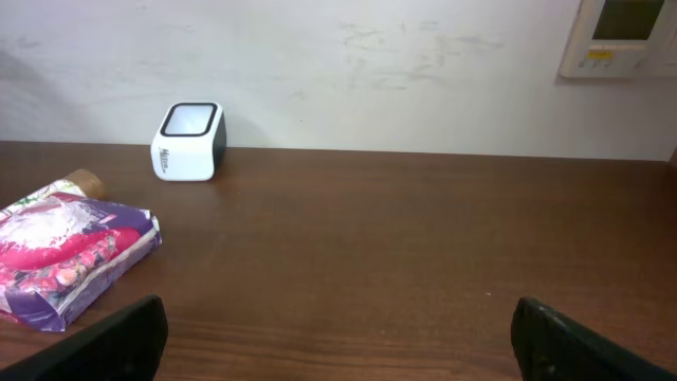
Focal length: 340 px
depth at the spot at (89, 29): 55 cm.
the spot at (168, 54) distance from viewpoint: 56 cm.
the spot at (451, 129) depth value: 60 cm.
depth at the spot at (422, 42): 53 cm.
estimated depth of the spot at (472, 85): 56 cm.
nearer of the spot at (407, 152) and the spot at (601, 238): The spot at (601, 238).
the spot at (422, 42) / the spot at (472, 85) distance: 11 cm.
